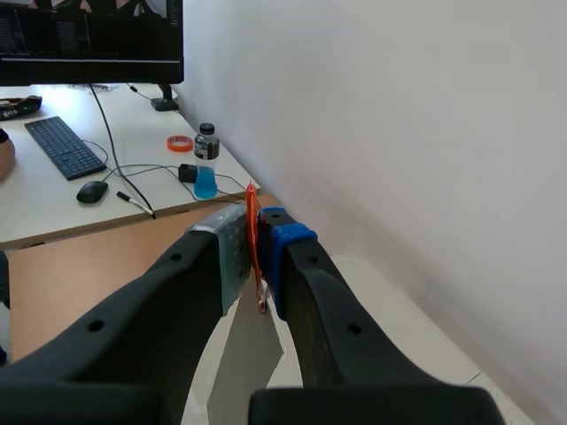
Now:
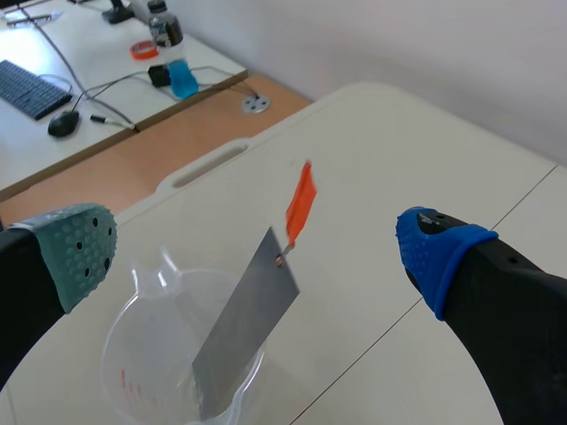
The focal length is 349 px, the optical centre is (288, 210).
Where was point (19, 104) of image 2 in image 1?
[57, 161]
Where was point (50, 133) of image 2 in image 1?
[77, 197]
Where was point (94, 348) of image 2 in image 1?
out of view
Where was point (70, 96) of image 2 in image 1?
[104, 167]
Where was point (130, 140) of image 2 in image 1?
[145, 224]
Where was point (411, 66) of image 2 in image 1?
[392, 242]
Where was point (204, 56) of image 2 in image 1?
[227, 165]
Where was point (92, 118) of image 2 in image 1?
[118, 194]
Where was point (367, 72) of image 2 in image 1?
[358, 231]
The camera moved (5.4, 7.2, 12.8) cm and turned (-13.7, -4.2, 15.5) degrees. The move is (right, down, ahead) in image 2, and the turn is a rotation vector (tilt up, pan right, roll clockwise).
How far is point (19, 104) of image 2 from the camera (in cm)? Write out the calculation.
Same point in image 1: (57, 161)
Lens distortion: too large to triangulate
Depth ≈ 92.5 cm
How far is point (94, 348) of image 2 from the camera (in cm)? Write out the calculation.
Same point in image 1: out of view, so can't triangulate
Depth ≈ 28.7 cm
